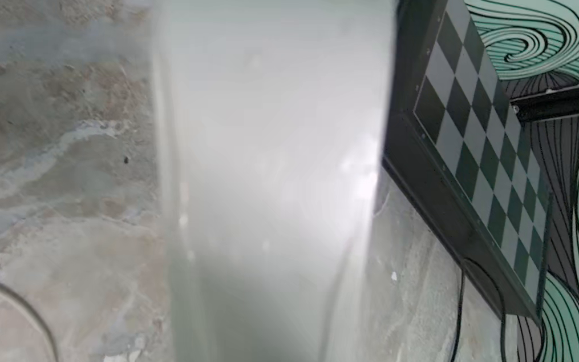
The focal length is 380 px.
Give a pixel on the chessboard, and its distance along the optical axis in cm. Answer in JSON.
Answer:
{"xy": [478, 143], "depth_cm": 40.0}

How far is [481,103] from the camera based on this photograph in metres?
0.410

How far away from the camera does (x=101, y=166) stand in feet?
0.592

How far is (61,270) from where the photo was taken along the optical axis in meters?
0.165

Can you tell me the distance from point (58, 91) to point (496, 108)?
0.425m

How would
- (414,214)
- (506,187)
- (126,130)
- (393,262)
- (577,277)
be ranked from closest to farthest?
(126,130)
(393,262)
(414,214)
(506,187)
(577,277)

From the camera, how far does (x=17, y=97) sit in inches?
6.22

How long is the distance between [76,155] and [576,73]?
657mm

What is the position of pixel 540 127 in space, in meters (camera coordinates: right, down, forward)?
(0.393, -0.079, 0.647)

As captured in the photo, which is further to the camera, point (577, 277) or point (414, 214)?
point (577, 277)

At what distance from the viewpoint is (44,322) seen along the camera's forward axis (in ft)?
0.521

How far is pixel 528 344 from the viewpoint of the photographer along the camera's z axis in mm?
607

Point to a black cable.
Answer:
(452, 358)

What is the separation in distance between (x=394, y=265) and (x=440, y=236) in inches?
3.30

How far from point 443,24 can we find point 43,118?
1.100ft

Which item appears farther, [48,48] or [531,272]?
[531,272]

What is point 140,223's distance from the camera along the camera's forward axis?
0.192 metres

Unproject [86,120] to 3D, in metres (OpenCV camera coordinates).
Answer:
(-0.098, -0.027, 0.178)

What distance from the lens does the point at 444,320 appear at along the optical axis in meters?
0.410
